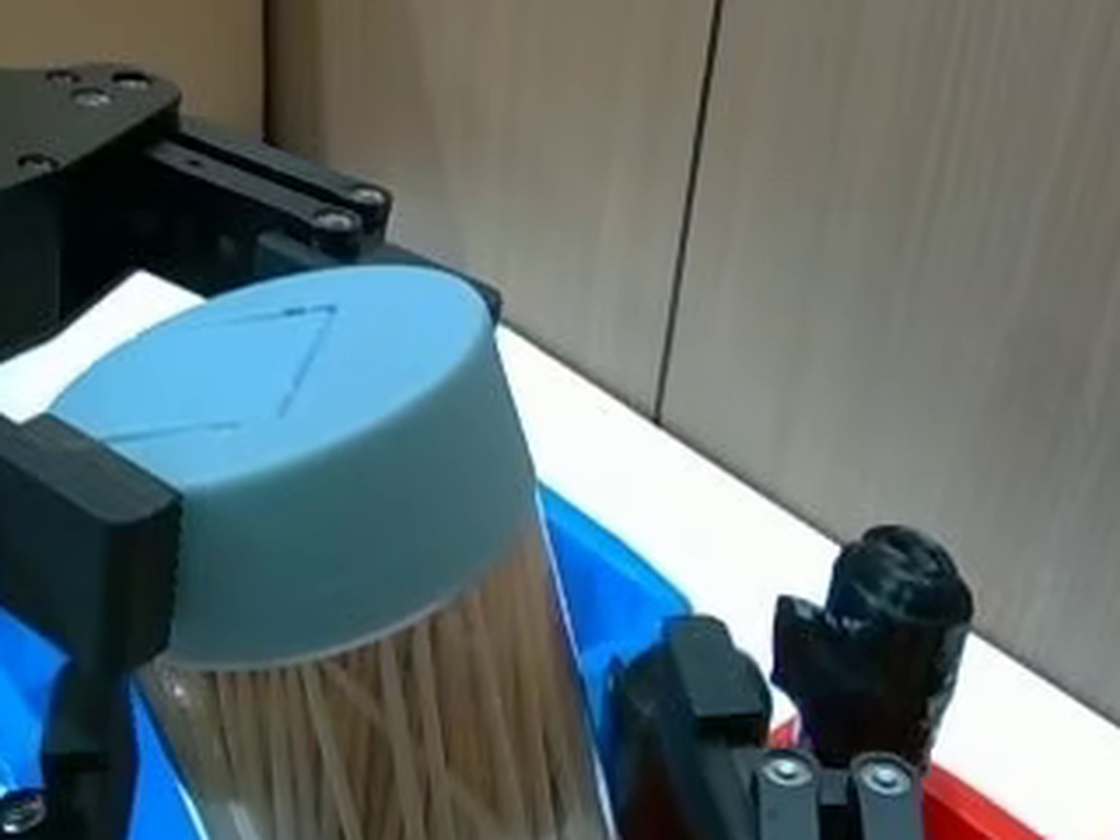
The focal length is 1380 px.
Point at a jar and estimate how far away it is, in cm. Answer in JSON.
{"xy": [365, 684], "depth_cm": 13.4}
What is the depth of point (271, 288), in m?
0.168
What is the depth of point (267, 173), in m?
0.190
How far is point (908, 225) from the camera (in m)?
0.580
